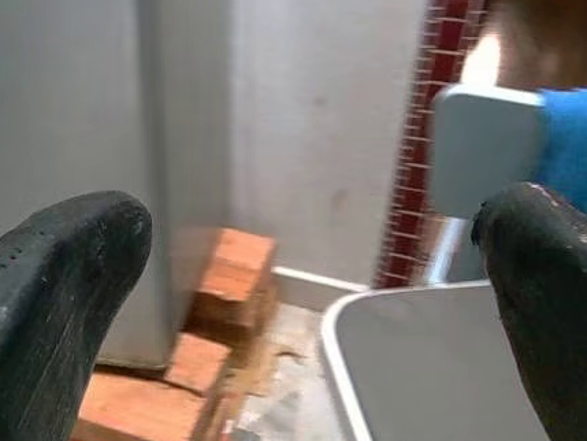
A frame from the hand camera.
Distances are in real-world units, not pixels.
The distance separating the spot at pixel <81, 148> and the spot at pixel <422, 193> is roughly 61 cm.
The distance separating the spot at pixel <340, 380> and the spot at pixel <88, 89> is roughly 40 cm.
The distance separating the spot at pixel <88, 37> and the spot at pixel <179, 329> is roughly 48 cm.
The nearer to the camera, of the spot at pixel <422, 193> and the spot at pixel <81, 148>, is the spot at pixel <81, 148>.
